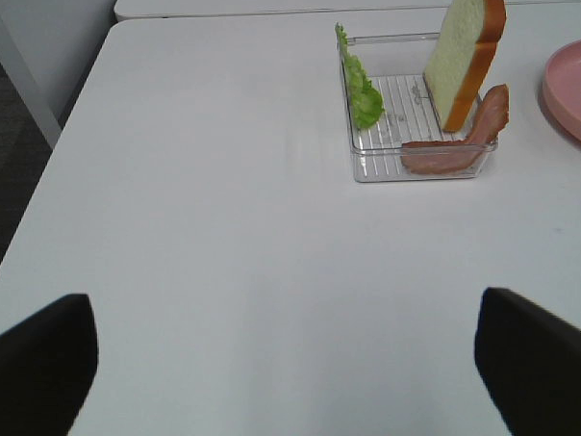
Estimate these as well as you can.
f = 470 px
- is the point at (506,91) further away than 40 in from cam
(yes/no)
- No.
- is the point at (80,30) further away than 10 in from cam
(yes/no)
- Yes.
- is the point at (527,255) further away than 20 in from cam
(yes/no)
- No.
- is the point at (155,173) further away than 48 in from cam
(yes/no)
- No.
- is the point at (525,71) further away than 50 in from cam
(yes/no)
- No.
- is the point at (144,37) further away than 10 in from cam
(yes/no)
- Yes.
